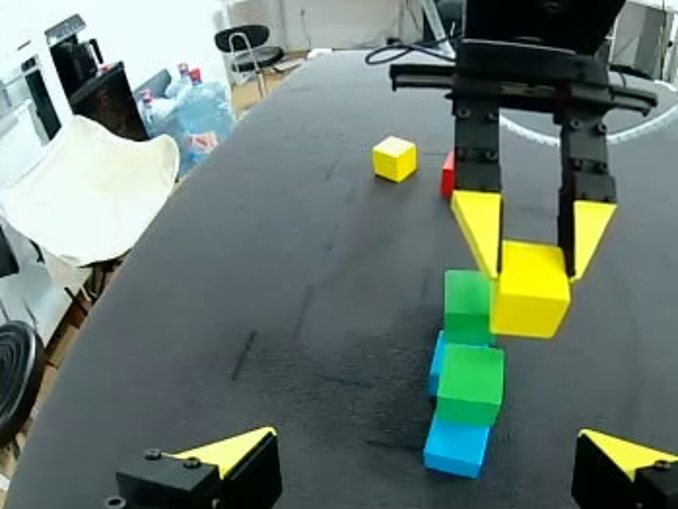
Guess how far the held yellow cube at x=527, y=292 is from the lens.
Depth: 6.1 inches.

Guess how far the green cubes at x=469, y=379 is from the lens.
Depth: 7.1 inches.

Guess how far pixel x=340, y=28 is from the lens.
Depth: 116.7 inches.

